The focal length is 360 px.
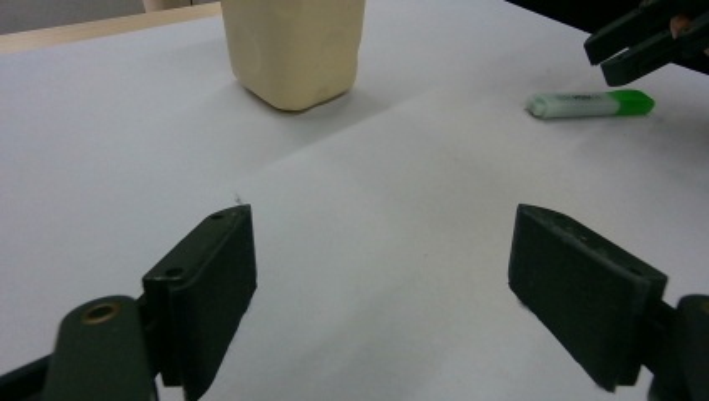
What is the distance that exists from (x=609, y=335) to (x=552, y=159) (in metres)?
0.238

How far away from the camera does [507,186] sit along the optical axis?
250 millimetres

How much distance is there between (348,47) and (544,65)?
250 millimetres

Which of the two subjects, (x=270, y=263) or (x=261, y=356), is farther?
(x=270, y=263)

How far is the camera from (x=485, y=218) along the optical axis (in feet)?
0.745

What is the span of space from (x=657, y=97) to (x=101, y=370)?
488mm

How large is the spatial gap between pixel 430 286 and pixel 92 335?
156mm

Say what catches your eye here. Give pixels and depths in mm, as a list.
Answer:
- highlighter [591, 104]: 317 mm
- cup [293, 44]: 235 mm

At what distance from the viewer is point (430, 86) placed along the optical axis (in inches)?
13.35

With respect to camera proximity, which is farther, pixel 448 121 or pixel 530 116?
pixel 530 116

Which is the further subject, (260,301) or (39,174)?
(39,174)

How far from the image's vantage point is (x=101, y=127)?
0.250 meters

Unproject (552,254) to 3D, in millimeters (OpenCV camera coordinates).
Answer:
(46, 12, 83)

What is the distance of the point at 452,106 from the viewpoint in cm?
31.7

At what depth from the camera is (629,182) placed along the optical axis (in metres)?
0.267

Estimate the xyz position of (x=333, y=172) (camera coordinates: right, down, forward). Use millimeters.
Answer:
(-14, -19, 242)

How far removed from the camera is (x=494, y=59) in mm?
395

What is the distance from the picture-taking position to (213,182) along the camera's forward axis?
0.737 ft
